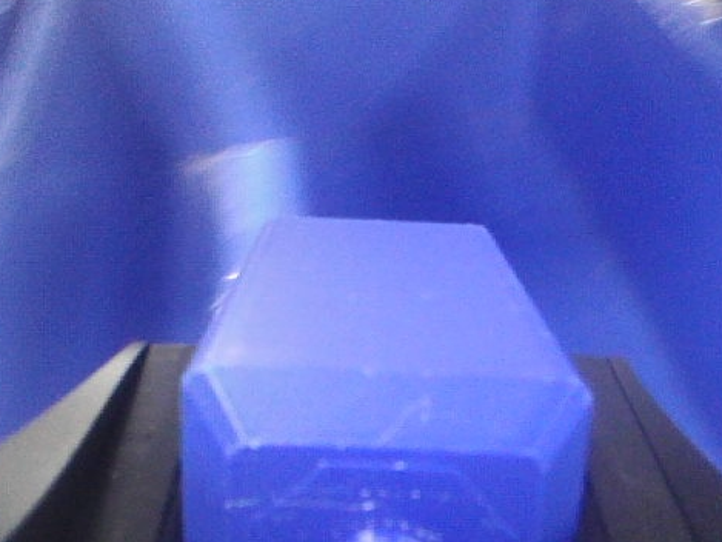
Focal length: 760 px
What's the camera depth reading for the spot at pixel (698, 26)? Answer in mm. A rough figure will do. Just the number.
369
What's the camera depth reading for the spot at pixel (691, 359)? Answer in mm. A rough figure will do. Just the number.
409
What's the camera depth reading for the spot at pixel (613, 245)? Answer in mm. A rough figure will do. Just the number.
479
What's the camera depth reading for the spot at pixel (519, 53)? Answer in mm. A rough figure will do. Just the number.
568
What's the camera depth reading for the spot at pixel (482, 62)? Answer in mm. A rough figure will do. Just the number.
571
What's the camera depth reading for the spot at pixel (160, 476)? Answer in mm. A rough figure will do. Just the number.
88
